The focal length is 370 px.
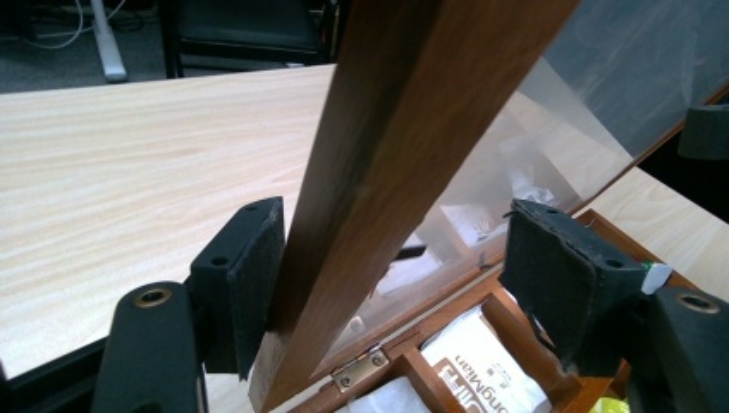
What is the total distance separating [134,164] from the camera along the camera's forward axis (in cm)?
26.9

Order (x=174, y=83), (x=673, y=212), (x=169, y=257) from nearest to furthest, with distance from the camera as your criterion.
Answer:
(x=169, y=257)
(x=174, y=83)
(x=673, y=212)

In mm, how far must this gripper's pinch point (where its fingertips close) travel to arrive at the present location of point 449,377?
97

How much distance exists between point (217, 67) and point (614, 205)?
1382 mm

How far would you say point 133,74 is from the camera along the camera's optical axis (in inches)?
54.00

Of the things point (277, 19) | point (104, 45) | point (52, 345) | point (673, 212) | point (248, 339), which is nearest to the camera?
point (248, 339)

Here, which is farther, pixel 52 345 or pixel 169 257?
pixel 169 257

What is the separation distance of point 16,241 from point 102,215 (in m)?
0.042

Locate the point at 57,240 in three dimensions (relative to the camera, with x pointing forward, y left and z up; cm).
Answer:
(21.4, 17.7, -1.9)

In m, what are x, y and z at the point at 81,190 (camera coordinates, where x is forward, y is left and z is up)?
(0.242, 0.185, 0.011)

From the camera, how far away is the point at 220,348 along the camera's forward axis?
0.229 ft

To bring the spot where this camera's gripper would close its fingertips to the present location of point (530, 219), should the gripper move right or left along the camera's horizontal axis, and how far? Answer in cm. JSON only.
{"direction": "right", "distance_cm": 2.6}

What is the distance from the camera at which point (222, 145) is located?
0.307 metres

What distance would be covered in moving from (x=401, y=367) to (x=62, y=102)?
33.3 centimetres

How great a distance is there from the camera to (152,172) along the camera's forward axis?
0.268m

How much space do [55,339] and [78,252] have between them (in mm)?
54

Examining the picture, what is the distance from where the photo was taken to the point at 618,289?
0.210 feet

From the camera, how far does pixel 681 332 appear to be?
54mm

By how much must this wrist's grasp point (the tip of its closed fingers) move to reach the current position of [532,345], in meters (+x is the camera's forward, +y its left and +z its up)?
(0.066, -0.071, -0.059)

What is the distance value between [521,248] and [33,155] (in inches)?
12.42

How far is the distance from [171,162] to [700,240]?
1.628 ft

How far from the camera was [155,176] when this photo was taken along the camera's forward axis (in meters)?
0.266

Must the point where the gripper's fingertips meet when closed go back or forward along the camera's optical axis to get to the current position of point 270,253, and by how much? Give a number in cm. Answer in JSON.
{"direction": "back", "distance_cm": 2.9}

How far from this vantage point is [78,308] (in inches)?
7.44

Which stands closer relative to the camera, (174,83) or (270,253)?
(270,253)

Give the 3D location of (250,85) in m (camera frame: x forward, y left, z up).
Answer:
(0.386, 0.119, 0.126)

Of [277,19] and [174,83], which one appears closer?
[174,83]
